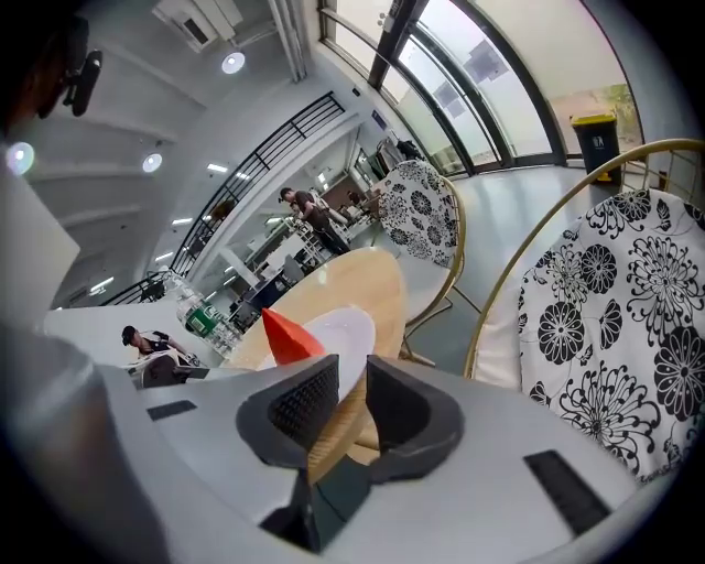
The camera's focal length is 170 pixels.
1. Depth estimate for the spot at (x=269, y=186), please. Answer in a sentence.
The depth is 3.56 metres.
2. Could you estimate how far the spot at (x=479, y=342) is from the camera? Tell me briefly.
Roughly 0.27 metres from the viewpoint.
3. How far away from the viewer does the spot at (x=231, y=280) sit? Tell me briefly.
4.62 metres.
